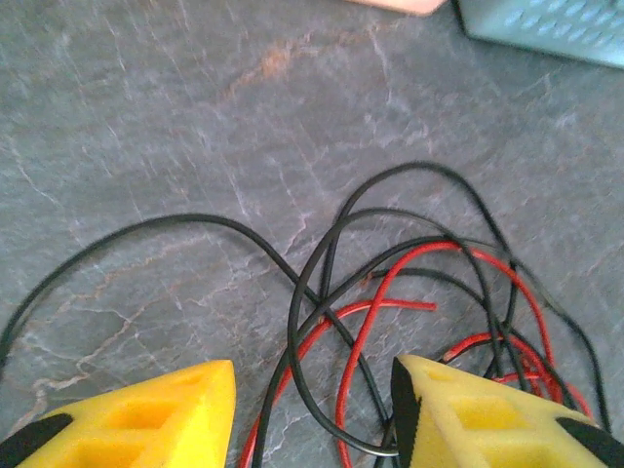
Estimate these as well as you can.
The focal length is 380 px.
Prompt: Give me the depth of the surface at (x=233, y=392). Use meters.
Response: 0.096 m.

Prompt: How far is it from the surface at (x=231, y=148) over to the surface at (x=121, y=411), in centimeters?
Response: 10.9 cm.

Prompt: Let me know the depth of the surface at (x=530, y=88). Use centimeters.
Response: 24.7 cm.

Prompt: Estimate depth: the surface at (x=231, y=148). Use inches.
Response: 6.1 in.

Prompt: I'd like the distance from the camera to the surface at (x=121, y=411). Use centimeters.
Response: 7.0 cm.

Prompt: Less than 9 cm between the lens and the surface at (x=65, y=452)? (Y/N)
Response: Y.

